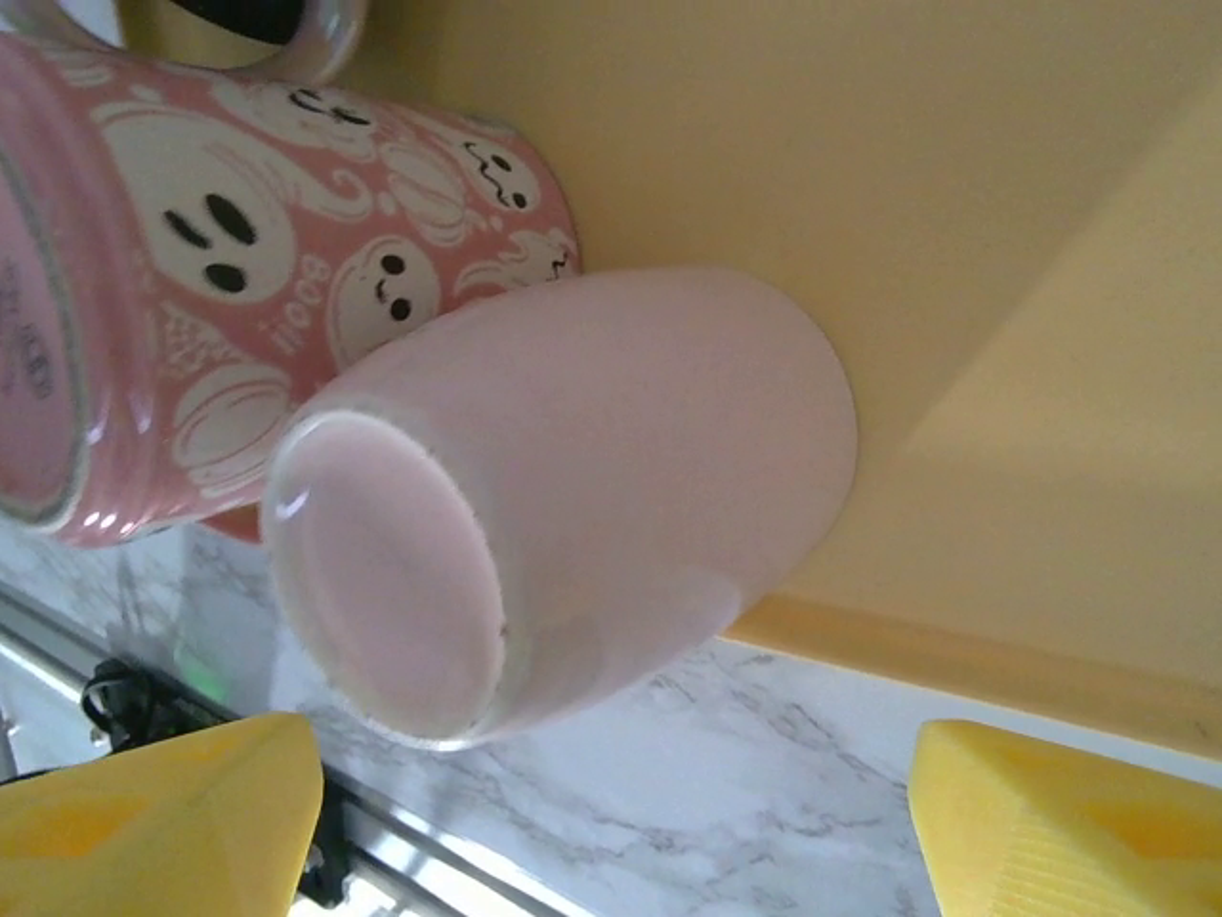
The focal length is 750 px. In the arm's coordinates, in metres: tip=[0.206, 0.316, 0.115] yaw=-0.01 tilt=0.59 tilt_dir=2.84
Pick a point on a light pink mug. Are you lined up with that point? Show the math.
Light pink mug: at (575, 480)
Where the gripper would land: (831, 542)
Error right in the picture ≈ -0.013 m
Error up in the picture ≈ 0.031 m
Picture right, in the arm's axes = (cos(yaw), sin(yaw)) = (cos(-0.01), sin(-0.01)) = (1.000, -0.010)
Picture up, in the arm's axes = (-sin(yaw), cos(yaw)) = (0.010, 1.000)
Move = error right × picture right + error up × picture up = -0.013 × (1.000, -0.010) + 0.031 × (0.010, 1.000) = (-0.013, 0.031) m
New position = tip + move = (0.206, 0.316) + (-0.013, 0.031) = (0.193, 0.347) m
Length of the move = √((-0.013)² + 0.031²) = 0.034 m
Lined up (within 0.02 m)? 0.034 ≥ 0.02, so no
